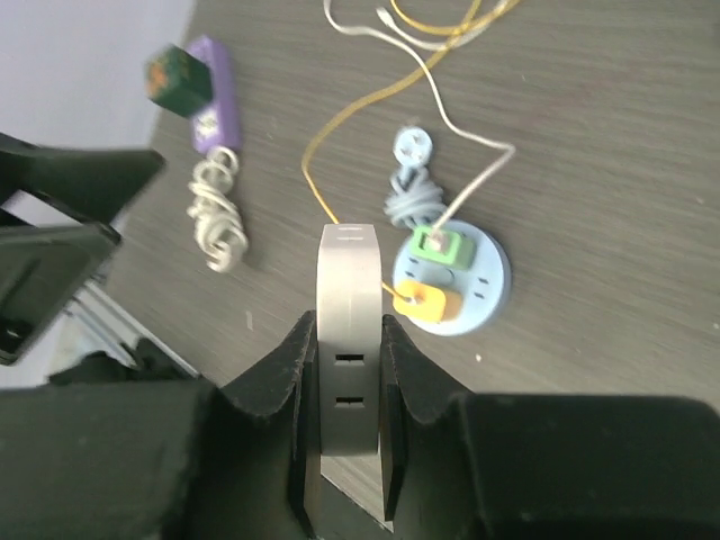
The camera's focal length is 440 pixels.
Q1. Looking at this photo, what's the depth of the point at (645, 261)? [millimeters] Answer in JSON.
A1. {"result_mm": 332}

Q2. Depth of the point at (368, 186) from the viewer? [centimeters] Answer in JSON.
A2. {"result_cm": 46.4}

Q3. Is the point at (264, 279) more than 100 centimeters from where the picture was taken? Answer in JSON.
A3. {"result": false}

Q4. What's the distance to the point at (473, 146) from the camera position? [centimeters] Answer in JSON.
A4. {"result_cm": 40.9}

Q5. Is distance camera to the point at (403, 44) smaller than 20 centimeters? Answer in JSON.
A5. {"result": false}

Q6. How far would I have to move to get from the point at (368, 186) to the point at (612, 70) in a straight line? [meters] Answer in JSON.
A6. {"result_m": 0.237}

